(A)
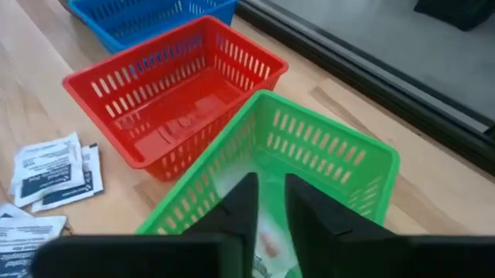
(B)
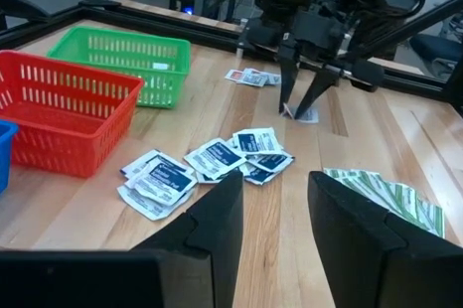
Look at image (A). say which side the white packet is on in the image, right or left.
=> left
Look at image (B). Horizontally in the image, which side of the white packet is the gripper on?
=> right
